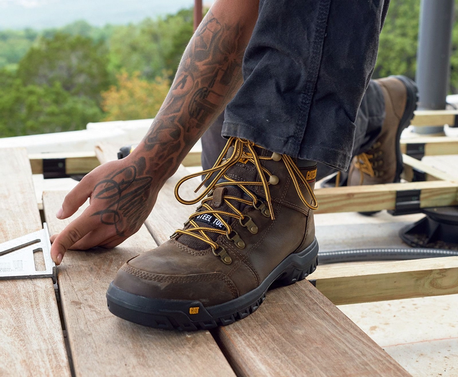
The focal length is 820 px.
Q: how wide is the black deck spacer clip at (406, 203), more than 0.03 m? Write 1 for yes and 0 for no.
A: 1
Q: I'd like the real length of the brown leather work boot at (225, 245), please. Report lengths in m. No need to be exact.
A: 0.30 m
Q: Length of the straight line joining the black deck spacer clip at (406, 203) and the brown leather work boot at (225, 245) (m)? No need to be exact.
A: 0.85 m
Q: Which one is more distant from the lens: the rubber outsole at (211, 313) or the black deck spacer clip at (406, 203)?
A: the black deck spacer clip
